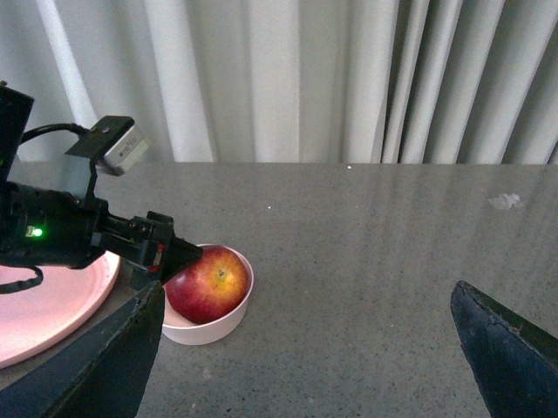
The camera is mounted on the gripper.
Q: What lateral and vertical jog brings the TCP onto the line toward the bowl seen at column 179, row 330? Round it.
A: 11 cm to the left, 20 cm down
Q: Is the apple less than 50 cm away from the gripper tips or not? (Y/N)
A: Y
Q: Left or right of the gripper: the plate seen at column 39, row 315?
A: left
Q: How much does the wrist need to advance for the fingertips to be even with the plate seen at column 39, row 315? Round it.
A: 20 cm
